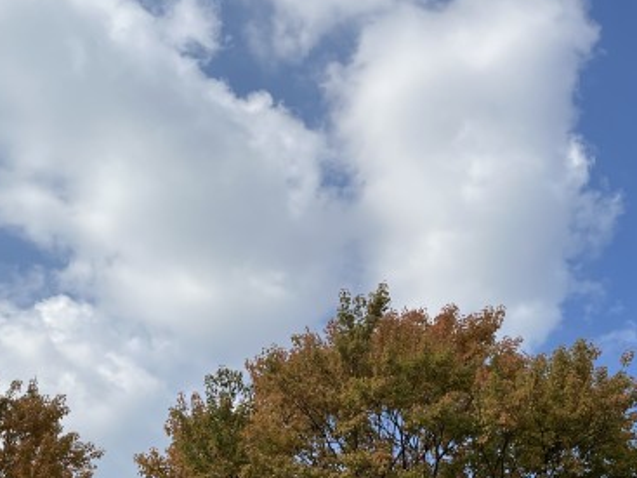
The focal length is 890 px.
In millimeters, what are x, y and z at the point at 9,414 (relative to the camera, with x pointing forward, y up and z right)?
(21131, -4278, -7504)

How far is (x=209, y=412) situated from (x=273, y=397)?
1.84 metres

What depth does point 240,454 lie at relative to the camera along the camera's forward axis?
19.5 meters

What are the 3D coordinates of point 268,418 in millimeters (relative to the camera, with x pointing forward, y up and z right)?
(18809, -3851, -1087)

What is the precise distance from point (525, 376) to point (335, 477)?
164 inches

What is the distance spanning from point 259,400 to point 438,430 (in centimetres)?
427

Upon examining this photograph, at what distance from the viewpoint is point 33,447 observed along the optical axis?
822 inches

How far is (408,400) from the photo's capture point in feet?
60.0

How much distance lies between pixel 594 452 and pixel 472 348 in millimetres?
4211

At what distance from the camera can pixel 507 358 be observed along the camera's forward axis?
776 inches

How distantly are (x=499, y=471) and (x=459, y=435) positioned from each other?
1.07 meters

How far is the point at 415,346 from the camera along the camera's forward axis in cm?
1900

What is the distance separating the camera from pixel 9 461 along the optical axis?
2061 cm

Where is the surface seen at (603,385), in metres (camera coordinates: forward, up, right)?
(17.53, -2.90, 5.56)

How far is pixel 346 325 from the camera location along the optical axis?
68.1 ft

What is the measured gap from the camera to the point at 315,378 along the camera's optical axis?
63.0 ft

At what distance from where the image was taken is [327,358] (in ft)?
63.5
